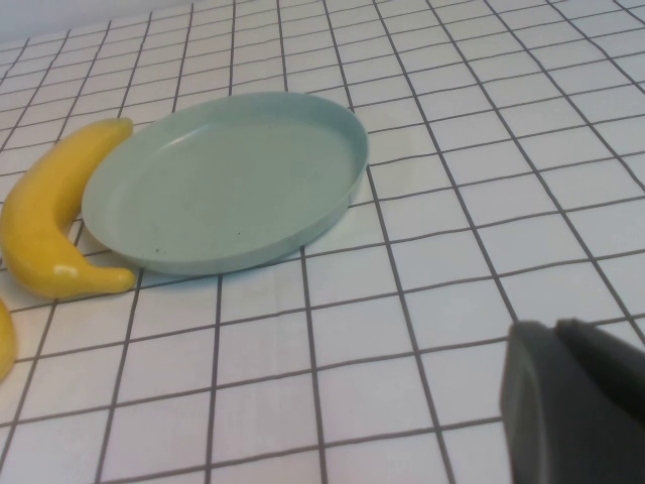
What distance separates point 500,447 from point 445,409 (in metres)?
0.03

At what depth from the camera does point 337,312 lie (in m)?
0.32

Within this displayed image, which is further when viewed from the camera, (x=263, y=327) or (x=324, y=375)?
(x=263, y=327)

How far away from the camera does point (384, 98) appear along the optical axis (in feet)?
1.59

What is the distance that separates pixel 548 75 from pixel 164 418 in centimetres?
37.4

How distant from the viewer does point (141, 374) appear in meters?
0.31

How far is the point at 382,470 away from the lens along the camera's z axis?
9.74 inches

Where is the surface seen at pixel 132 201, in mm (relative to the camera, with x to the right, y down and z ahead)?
(-128, -37, 419)

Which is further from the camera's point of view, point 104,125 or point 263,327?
point 104,125

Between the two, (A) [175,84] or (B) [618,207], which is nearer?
(B) [618,207]

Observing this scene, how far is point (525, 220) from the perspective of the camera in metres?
0.35

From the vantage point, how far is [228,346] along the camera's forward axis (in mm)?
311

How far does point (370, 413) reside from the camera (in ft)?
0.88

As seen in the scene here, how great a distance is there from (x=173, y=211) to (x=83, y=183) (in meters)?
0.07

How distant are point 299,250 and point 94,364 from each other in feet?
0.41

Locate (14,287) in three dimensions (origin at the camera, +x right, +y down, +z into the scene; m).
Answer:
(-0.186, 0.020, 0.375)

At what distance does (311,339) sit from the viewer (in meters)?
0.31

